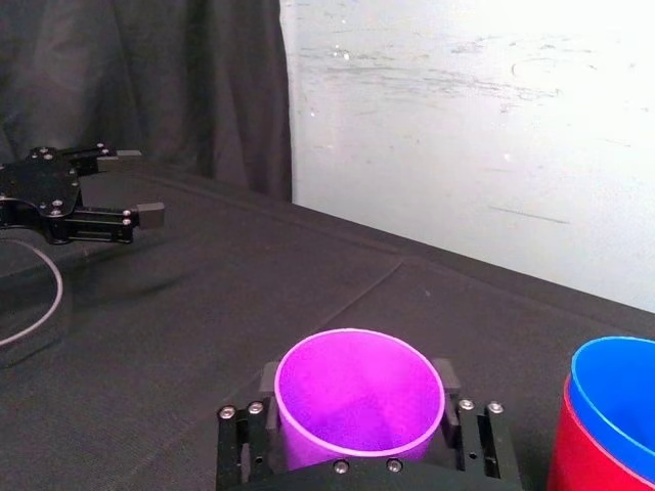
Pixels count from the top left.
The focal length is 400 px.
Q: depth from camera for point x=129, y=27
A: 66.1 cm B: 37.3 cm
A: A
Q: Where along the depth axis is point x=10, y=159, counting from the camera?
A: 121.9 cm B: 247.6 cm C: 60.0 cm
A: C
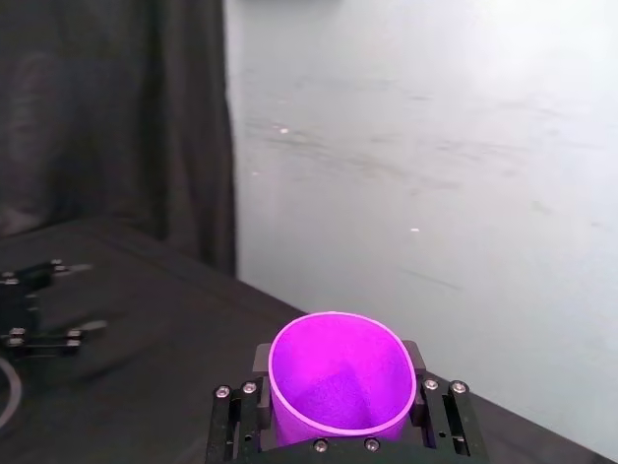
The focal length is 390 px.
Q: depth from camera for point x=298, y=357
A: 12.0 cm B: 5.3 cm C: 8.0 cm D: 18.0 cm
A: D
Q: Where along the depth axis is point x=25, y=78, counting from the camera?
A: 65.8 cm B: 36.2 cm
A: A
